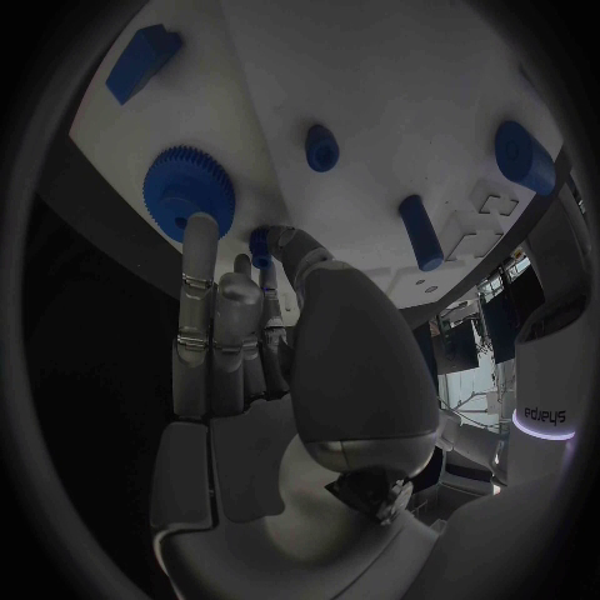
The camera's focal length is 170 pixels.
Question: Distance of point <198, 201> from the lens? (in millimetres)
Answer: ~77 mm

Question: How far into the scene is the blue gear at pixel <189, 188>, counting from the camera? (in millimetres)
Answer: ~72 mm

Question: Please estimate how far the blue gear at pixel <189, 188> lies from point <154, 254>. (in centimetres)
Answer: ~11.4 cm

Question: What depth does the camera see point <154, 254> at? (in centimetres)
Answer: ~13.7 cm

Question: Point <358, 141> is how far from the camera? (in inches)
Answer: ~2.4 in

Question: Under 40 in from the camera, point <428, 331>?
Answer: no

